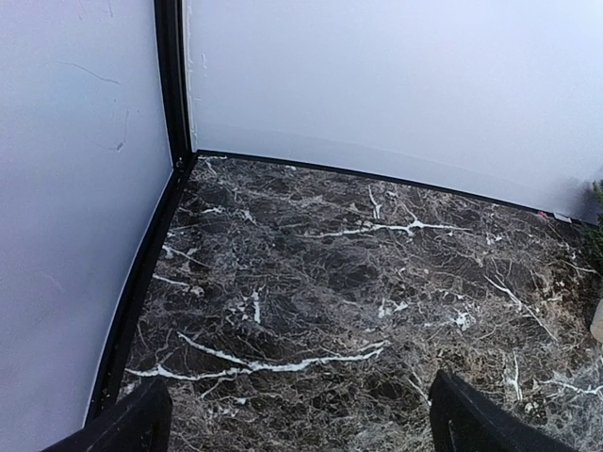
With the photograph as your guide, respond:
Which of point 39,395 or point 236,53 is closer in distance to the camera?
point 39,395

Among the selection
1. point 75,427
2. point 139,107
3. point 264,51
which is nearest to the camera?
point 75,427

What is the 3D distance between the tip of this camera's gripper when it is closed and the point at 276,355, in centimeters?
24.7

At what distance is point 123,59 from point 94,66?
61 mm

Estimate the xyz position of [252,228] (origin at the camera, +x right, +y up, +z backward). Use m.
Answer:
(-0.054, -0.002, -0.427)

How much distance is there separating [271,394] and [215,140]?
0.408 meters

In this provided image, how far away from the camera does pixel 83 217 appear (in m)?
0.281

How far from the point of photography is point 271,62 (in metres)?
0.416

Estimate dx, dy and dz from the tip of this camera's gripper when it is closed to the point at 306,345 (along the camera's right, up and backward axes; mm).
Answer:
(12, -74, -243)

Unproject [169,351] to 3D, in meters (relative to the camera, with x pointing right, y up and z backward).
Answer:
(-0.132, -0.132, -0.309)

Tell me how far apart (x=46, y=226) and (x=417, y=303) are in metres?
0.415

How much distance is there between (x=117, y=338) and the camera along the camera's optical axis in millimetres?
340

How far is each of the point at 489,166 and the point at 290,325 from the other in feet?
1.498

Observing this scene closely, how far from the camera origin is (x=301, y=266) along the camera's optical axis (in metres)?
0.399

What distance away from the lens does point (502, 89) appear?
1.308 feet

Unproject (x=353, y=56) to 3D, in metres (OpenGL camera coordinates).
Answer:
(0.083, 0.235, -0.400)

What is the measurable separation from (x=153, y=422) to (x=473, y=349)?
394mm

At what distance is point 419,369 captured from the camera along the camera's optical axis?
0.327m

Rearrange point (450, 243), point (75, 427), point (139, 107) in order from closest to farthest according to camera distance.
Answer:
point (75, 427), point (139, 107), point (450, 243)

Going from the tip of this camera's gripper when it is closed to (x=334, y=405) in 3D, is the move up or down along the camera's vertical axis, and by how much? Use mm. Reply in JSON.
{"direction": "down", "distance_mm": 129}

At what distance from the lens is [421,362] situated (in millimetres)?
334

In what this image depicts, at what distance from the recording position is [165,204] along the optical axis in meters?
0.491

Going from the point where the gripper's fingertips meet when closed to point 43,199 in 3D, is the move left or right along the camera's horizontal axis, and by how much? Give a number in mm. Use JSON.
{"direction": "left", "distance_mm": 210}

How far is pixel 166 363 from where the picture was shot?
0.300 metres

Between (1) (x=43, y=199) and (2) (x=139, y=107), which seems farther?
(2) (x=139, y=107)

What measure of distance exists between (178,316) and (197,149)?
1.041 feet

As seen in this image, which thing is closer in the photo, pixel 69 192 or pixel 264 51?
pixel 69 192
